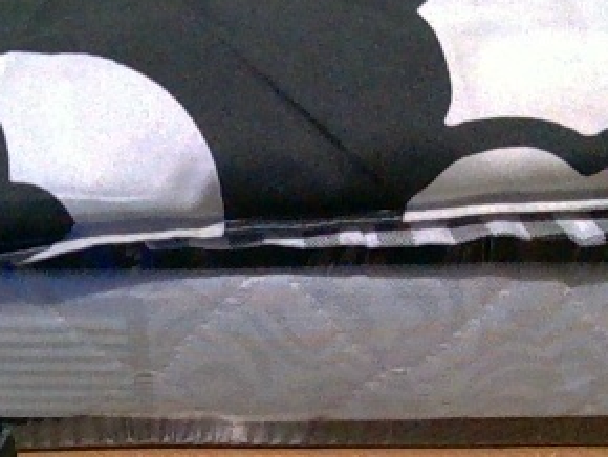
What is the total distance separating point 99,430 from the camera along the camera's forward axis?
0.245m

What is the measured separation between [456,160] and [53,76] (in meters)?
0.113

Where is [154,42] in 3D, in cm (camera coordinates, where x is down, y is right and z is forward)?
(-5.3, -4.3, 24.2)

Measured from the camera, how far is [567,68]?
0.788ft

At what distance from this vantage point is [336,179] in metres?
0.221

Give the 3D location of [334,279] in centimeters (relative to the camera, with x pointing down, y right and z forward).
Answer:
(1.4, 0.8, 22.9)

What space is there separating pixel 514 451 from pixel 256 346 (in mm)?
83

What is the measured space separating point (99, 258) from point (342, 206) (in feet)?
0.215

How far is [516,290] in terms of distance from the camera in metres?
0.234

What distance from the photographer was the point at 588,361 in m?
0.248

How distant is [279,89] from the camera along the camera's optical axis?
0.751 feet

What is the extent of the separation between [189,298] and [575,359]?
0.115 metres

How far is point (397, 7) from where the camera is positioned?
25.8 centimetres

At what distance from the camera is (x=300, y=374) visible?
0.245 metres

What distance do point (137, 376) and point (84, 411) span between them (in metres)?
0.020

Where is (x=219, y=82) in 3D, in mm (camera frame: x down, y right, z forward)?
(-40, -23, 230)

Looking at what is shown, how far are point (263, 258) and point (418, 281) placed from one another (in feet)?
0.143

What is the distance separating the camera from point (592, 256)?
0.228m
